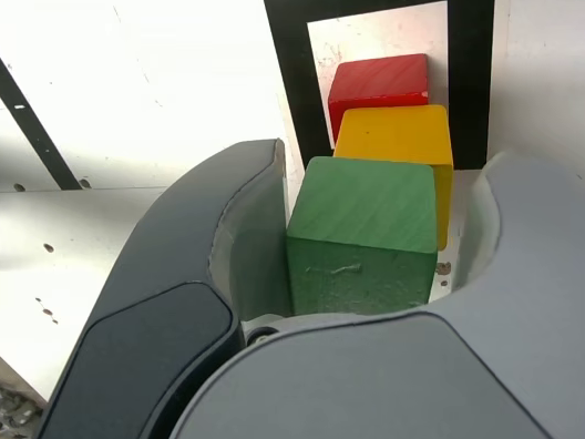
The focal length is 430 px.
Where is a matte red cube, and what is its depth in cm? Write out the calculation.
Pixel: (387, 82)
Opposite edges: (327, 104), (426, 90)
Size in the image = √((426 - 327)² + (104 - 90)²) = 100 px
True size ≈ 3.9 cm
Depth = focal length × true size / size in the image = 430 × 3.9 / 100 = 16.8 cm
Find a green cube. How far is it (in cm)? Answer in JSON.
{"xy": [362, 230], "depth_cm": 11.5}
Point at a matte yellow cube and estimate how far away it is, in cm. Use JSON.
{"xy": [385, 133], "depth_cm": 16.0}
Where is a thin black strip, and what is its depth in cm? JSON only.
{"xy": [0, 72], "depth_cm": 26.5}
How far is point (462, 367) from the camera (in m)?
0.05
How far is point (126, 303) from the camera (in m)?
0.07
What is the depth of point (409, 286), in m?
0.11
